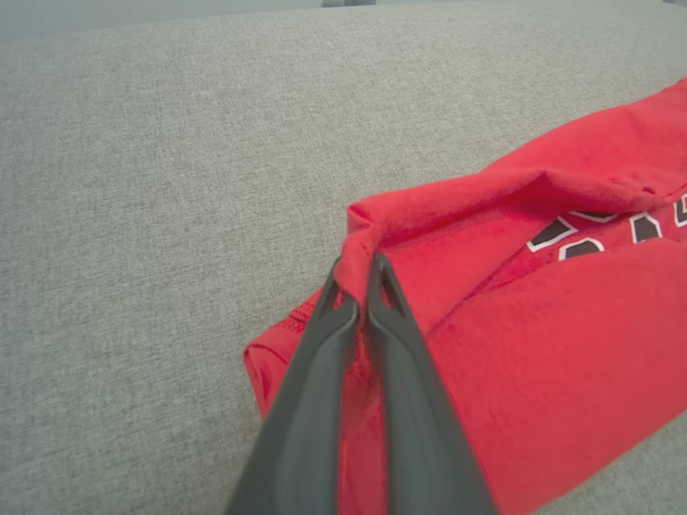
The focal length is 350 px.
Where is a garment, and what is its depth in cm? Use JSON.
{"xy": [600, 262], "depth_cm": 16.9}
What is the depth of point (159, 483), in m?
0.110
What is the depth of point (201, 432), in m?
0.118
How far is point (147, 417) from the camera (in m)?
0.118
